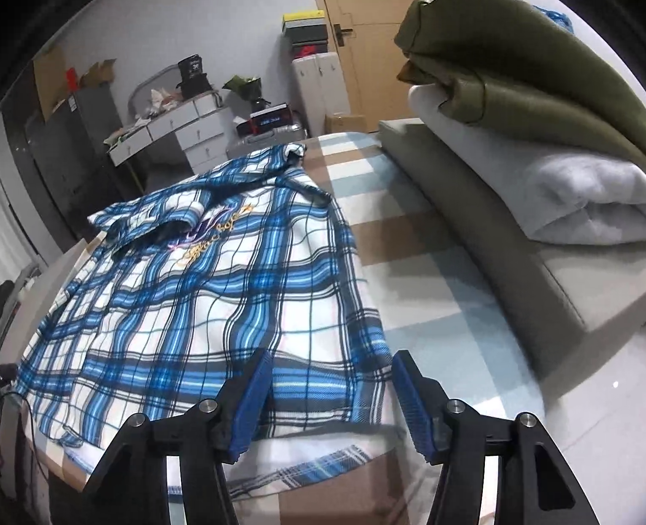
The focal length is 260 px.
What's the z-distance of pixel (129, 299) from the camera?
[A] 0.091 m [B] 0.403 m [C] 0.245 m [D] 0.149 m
[C] 0.245 m
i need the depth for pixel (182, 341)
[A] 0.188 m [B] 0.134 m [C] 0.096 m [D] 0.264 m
[A] 0.188 m
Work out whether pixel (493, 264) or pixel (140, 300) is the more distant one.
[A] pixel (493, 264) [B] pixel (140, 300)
[B] pixel (140, 300)
